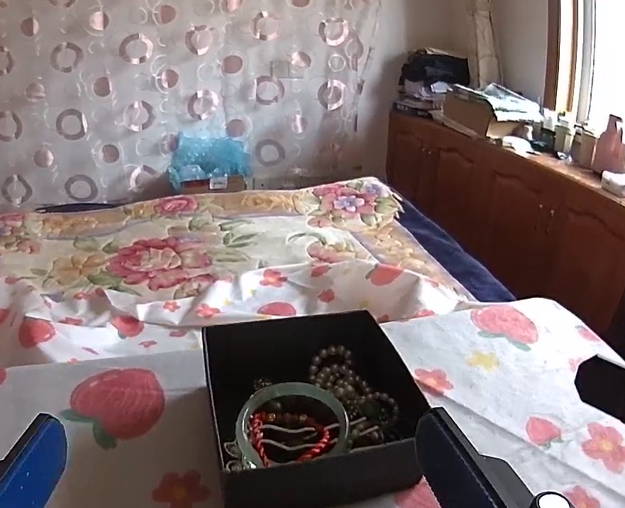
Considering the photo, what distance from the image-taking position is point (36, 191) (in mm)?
1786

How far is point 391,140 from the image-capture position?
2.35 meters

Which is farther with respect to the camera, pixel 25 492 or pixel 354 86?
pixel 354 86

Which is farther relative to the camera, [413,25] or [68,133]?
[413,25]

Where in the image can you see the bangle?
[293, 424]

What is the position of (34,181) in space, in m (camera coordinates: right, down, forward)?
(-1.310, -0.380, 1.764)

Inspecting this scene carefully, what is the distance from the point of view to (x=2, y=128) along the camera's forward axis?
1.60 m

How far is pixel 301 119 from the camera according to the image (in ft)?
6.98

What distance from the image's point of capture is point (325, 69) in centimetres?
204.3

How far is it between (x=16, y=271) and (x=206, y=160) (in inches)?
48.17

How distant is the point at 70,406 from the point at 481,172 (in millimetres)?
1766

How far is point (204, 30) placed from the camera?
70.86 inches

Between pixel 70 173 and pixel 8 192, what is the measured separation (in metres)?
0.34

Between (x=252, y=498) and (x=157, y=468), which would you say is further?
(x=157, y=468)

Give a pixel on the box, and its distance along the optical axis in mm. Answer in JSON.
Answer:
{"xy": [314, 474], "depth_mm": 211}

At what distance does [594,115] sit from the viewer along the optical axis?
1.69m

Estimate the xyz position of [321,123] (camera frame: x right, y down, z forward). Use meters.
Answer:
(0.060, -0.665, 2.158)

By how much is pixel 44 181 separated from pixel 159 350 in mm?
1551

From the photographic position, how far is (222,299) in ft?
2.98
